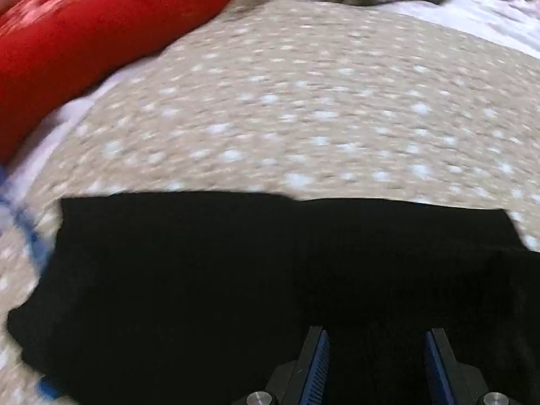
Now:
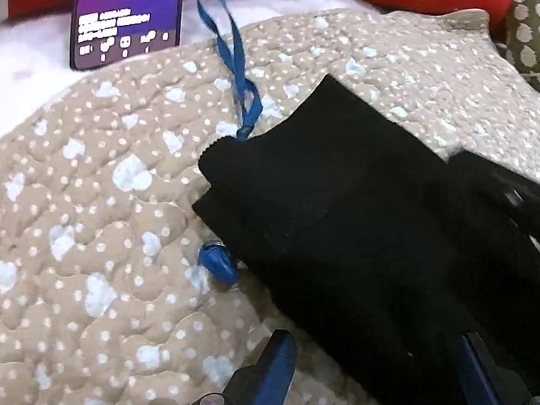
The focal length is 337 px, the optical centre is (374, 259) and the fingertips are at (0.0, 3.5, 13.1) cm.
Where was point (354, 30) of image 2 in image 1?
[108, 111]
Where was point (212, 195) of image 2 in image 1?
[23, 349]
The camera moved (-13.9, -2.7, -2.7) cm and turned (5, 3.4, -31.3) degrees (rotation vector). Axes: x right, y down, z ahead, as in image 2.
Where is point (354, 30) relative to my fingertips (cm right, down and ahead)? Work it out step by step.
In image 1: (108, 111)
Lens distortion: too large to triangulate
Depth by eye ≈ 25.0 cm
Right of the camera ≈ -1.8 cm
Down from the camera ≈ -20.4 cm
From the fingertips = (right, down, depth) - fingertips = (-1.8, -20.4, 25.0) - (0.0, 3.5, 13.1) = (-1.8, -23.9, 11.9) cm
Is that point where the fingertips would close? no
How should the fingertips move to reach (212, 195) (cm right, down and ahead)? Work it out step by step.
In image 1: (23, 349)
Lens distortion: too large to triangulate
Depth by eye ≈ 11.8 cm
Right of the camera ≈ -6.3 cm
Down from the camera ≈ -2.5 cm
From the fingertips = (right, down, depth) - fingertips = (-6.3, -2.5, 11.8) - (0.0, 3.5, 13.1) = (-6.3, -6.0, -1.3) cm
Is that point where the fingertips would close? no
